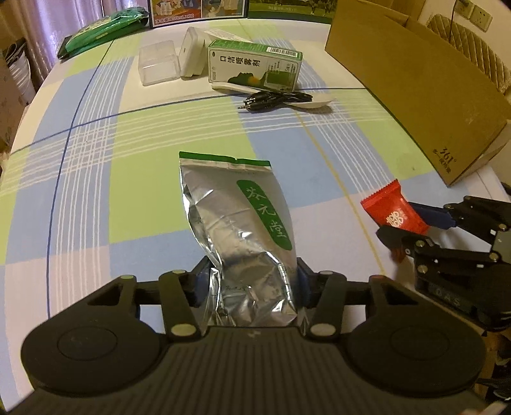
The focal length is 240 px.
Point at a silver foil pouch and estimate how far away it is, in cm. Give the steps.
Location: (236, 223)
Edge pixels: (198, 243), (293, 230)
Apparent span = √((293 − 198)² + (243 − 230)²) = 96 px
Real span ≈ 5.7 cm
Distance = focal length × real span ÷ apparent span = 240 × 5.7 ÷ 96 = 14.2 cm
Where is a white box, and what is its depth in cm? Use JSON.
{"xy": [191, 53], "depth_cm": 25.1}
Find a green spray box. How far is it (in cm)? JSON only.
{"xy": [253, 65], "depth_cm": 25.4}
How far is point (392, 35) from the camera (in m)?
0.23
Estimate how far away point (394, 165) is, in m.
0.24
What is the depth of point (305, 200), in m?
0.21
